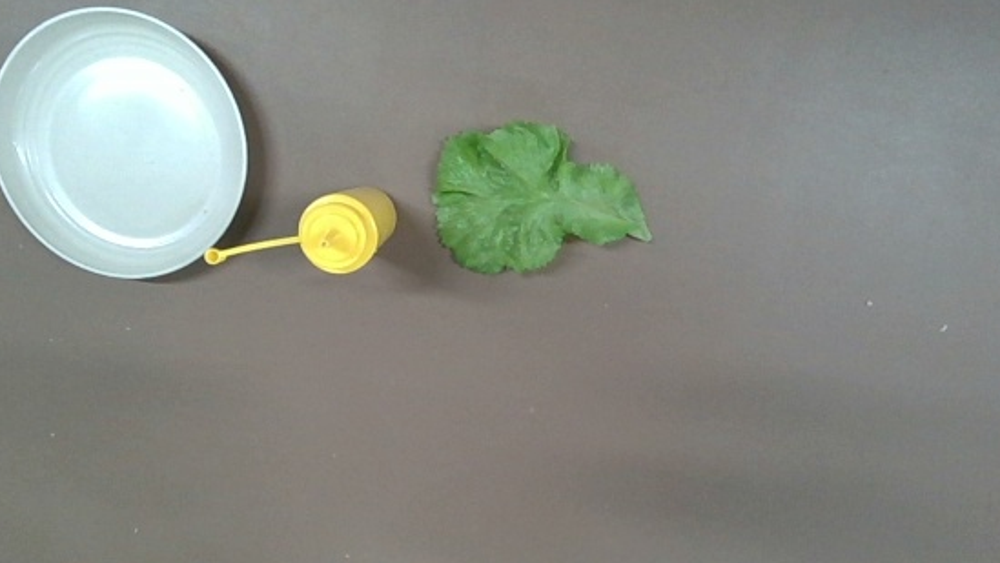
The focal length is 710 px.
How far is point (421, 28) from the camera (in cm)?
52.7
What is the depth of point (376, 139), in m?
0.55
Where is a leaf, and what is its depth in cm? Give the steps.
Pixel: (512, 195)
Edges: (435, 213), (623, 176)
Apparent size = √((623 - 435)² + (213 - 176)²) = 192 px
Real size ≈ 14.7 cm
Distance from the camera = focal length × real size / apparent size = 710 × 14.7 / 192 = 54.4 cm
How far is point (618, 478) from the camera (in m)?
0.60
